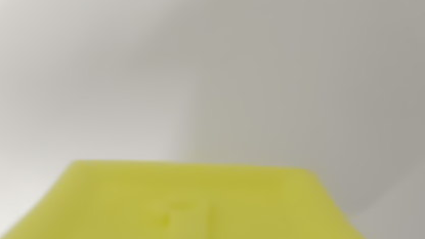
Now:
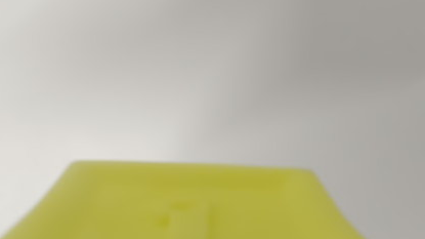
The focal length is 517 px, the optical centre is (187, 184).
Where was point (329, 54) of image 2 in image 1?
[387, 65]
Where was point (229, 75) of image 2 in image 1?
[244, 94]
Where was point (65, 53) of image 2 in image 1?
[9, 64]
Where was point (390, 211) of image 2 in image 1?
out of view
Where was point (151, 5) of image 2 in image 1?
out of view
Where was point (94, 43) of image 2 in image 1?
[51, 49]
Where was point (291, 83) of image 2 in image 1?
[332, 106]
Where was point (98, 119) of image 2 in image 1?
[59, 156]
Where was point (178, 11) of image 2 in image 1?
[171, 4]
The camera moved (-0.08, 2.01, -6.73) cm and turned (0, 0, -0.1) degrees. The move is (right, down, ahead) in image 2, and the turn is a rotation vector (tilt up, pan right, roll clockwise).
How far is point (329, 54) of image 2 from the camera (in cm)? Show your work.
Match in image 1: (387, 65)
Lens distortion: small
Without the rotation = (387, 65) rotated by (0, 0, 0.1) degrees = (387, 65)
Disparity in x = 387 - 329 = 58 px
Pixels from centre = 387 - 187 = 200 px
Depth = (focal length · move right - pixels from centre · move ahead) / disparity = (517 · (-0.08) - 200 · (-6.73)) / 58 = (-41.36 - (-1346)) / 58 = 1304.64 / 58 = 22.5 cm
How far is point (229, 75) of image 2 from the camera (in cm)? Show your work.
Match in image 1: (244, 94)
Lens distortion: small
Without the rotation = (244, 94) rotated by (0, 0, 0.1) degrees = (244, 94)
Disparity in y = 94 - 75 = 19 px
Pixels from centre = 94 - 184 = -90 px
Depth = (focal length · move down - pixels from centre · move ahead) / disparity = (517 · 2.01 - (-90) · (-6.73)) / 19 = (1039.17 - 605.7) / 19 = 433.47 / 19 = 22.8 cm
